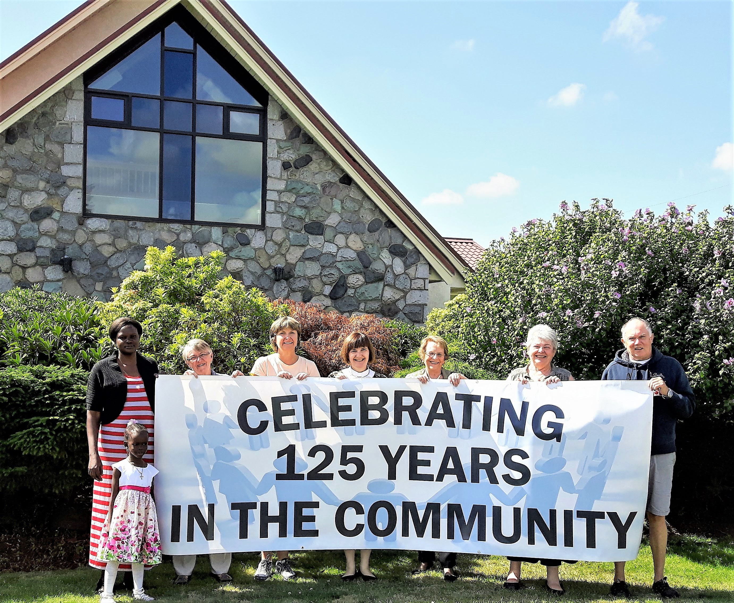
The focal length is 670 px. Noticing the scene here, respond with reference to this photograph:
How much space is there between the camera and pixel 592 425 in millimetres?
4559

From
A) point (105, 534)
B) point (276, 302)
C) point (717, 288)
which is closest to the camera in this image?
point (105, 534)

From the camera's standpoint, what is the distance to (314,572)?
497 cm

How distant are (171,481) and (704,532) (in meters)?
5.09

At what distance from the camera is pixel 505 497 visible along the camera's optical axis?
456 centimetres

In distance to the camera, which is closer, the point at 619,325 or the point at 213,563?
the point at 213,563

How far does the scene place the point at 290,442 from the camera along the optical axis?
468 cm

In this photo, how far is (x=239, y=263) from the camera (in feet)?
30.4

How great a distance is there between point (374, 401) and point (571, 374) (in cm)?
188

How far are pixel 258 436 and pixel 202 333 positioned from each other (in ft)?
6.36

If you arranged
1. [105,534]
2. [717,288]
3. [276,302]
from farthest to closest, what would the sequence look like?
[276,302], [717,288], [105,534]

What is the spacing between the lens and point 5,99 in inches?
363

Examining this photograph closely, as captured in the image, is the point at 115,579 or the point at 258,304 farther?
the point at 258,304

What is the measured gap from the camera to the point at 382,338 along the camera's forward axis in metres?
7.53

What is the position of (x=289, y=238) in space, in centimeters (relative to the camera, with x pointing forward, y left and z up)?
(946, 110, 89)

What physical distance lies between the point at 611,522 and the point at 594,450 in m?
0.47

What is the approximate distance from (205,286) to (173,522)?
3054 millimetres

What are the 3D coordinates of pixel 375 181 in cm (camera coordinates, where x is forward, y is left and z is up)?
(958, -13, 171)

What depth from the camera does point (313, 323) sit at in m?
7.66

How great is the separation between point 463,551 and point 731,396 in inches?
120

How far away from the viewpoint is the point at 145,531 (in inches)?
167

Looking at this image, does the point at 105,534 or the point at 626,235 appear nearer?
the point at 105,534

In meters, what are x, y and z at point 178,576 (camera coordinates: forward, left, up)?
(4.66, 1.31, -1.91)
